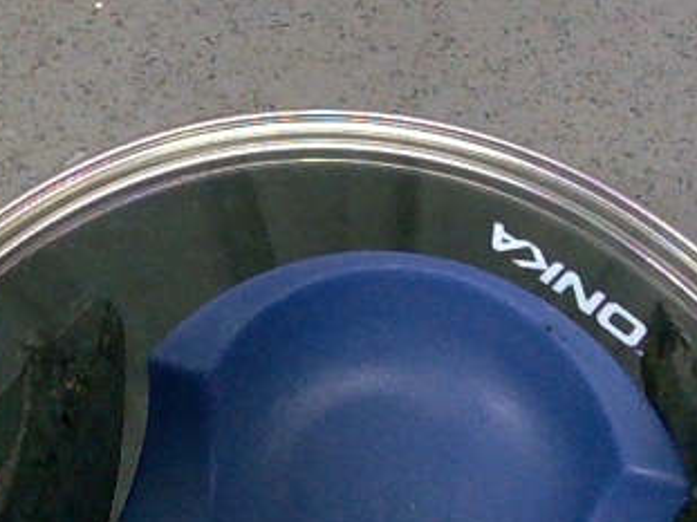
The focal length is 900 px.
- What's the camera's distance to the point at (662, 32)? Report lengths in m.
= 0.310
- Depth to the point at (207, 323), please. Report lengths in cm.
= 8.8
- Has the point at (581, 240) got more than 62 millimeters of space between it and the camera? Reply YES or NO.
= YES.
